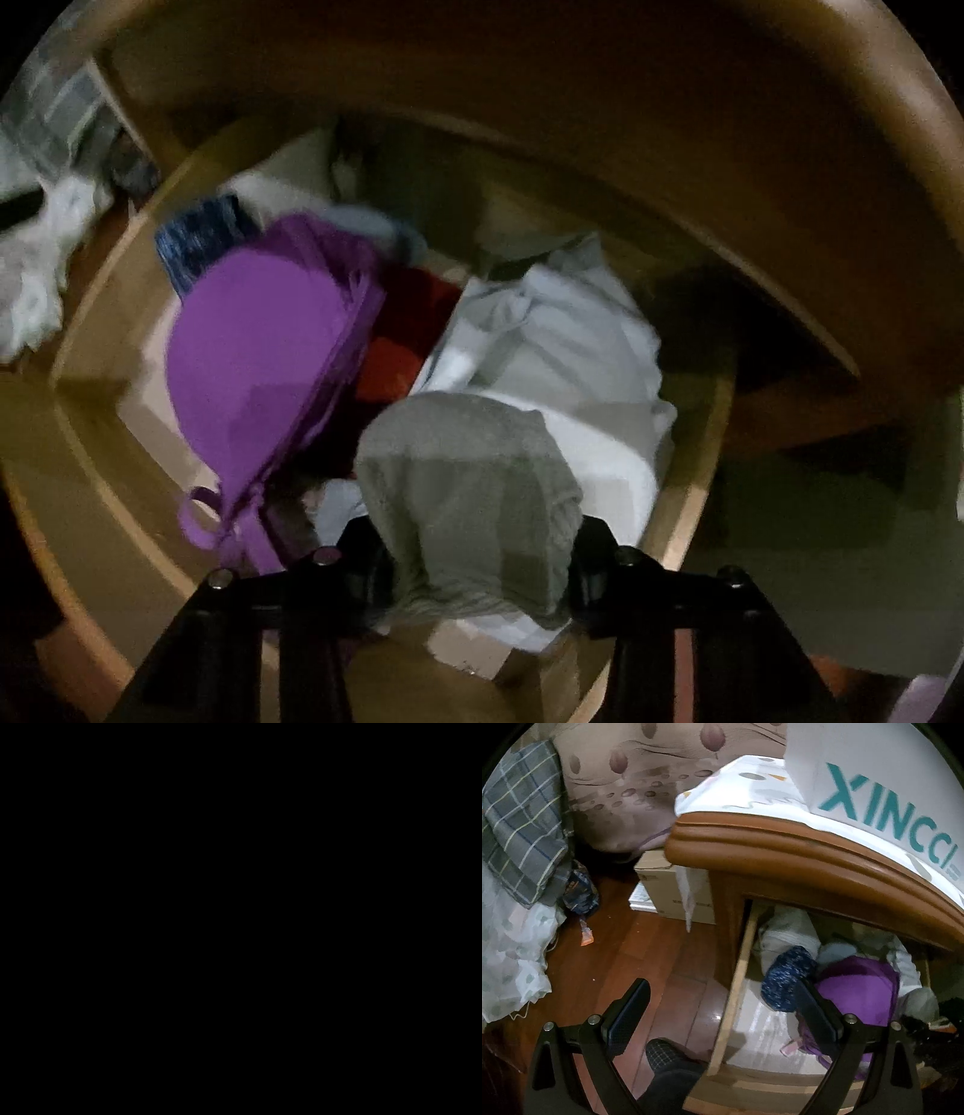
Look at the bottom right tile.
1. In the actual world, the blue speckled roll @ (786, 977) is how far from the spot at (804, 1006) in centimeters?
12.2
2. Depth reading at the purple bra @ (862, 995) in centimeters?
16.7
3. Between the blue speckled roll @ (786, 977) and the white printed cloth @ (738, 792), what's closest to the camera?
white printed cloth
4. Is the drawer @ (732, 1000) nearer to the point the photo was taken from than the brown wooden nightstand @ (783, 849)? Write 1 for yes and 0 for no.
0
